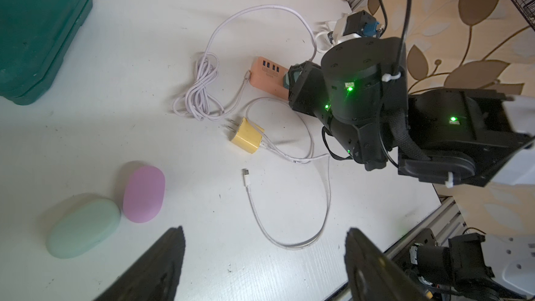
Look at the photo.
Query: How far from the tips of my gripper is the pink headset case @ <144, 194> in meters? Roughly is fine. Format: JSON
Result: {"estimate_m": 0.20}
